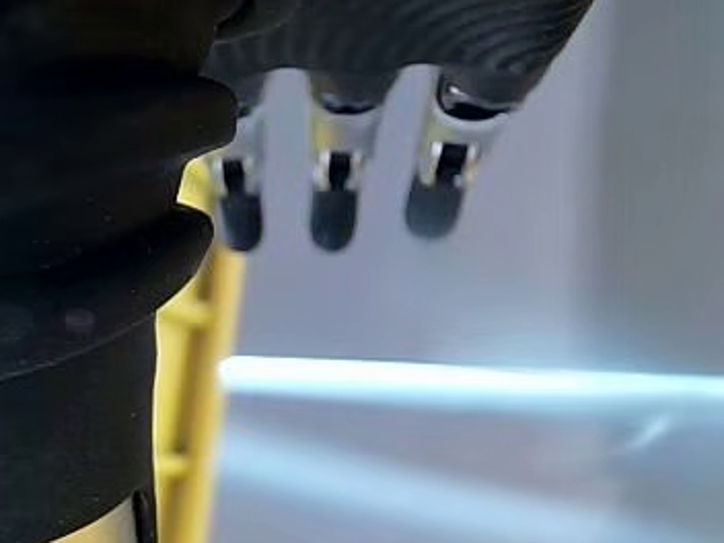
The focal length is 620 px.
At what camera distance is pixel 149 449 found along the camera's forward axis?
8.4cm

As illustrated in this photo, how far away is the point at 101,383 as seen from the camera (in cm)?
7.1

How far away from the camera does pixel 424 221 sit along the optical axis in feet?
0.621

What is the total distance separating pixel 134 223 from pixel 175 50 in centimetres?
1.8

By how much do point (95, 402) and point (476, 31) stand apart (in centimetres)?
7.4

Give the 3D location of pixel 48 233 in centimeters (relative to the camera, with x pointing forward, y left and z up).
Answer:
(5.7, 3.0, 0.4)

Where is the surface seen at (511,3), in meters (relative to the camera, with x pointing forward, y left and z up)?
(0.092, -0.019, 0.036)

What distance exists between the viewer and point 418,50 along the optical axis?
0.332 ft

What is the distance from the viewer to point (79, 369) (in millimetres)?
67

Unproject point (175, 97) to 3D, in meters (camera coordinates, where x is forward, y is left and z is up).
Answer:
(0.061, 0.018, 0.017)

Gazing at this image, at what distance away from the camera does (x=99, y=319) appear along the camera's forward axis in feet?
0.203

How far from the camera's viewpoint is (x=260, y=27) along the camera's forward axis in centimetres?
7.2

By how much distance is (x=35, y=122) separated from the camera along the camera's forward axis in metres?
0.050

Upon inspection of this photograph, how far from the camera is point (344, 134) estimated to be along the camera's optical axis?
16.2 cm
